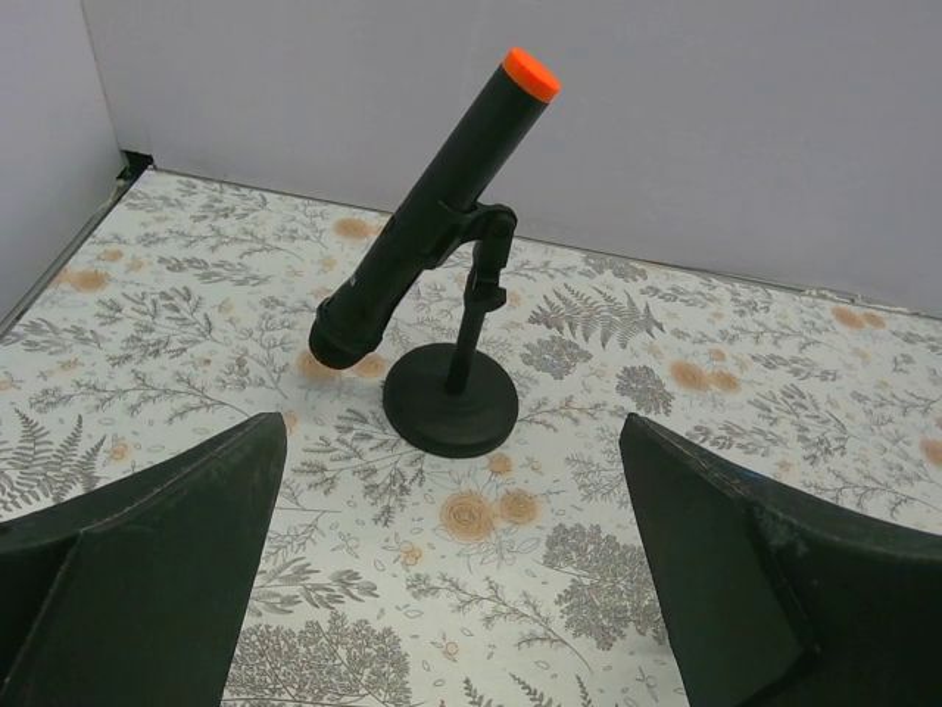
sideways offset the stand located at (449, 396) vs gripper
Use millimeters. Format: JSON Use signs: + is right. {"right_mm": -8}
Is the gripper going to be short of the stand even after moving 360 mm in the direction it points? Format: JSON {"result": false}
